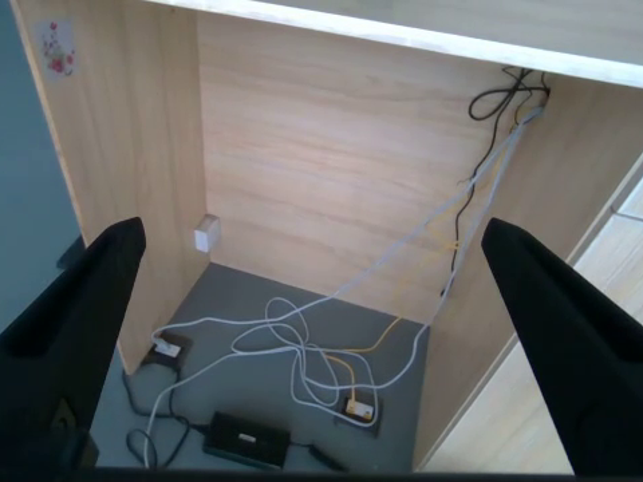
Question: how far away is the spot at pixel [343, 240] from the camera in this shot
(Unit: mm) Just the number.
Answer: 1241

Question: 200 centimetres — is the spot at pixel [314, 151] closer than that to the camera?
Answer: Yes

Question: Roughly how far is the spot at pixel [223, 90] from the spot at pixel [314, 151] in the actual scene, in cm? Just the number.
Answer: 26.2

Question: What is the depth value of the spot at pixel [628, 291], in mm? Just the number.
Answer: 552

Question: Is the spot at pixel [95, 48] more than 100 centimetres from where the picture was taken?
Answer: No

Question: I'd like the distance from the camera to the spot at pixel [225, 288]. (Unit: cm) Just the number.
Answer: 135.3

